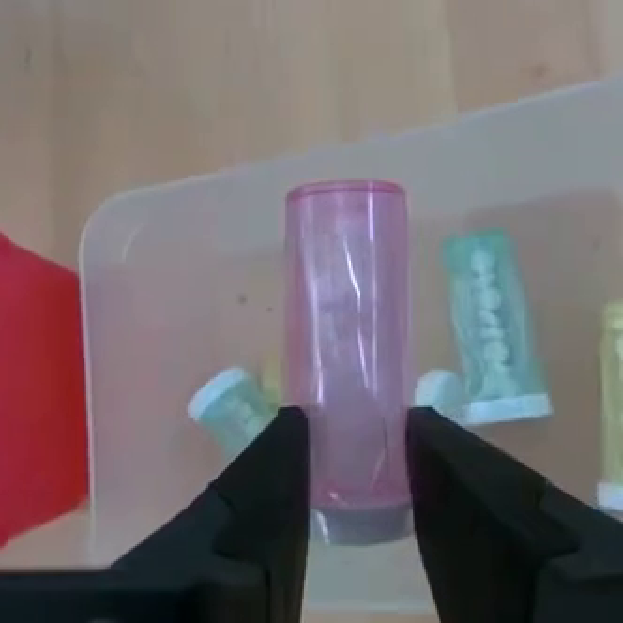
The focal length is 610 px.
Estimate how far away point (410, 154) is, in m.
0.222
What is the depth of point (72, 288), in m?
0.262
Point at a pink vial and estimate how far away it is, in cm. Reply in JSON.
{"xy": [346, 336], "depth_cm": 12.2}
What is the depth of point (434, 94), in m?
0.221
